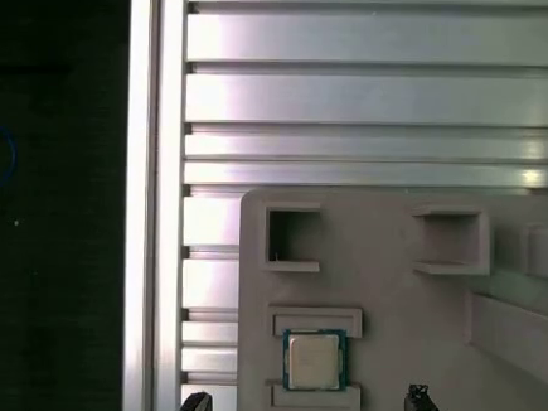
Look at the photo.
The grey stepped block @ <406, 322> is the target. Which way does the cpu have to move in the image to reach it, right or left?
Right
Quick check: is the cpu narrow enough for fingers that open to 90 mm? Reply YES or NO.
YES
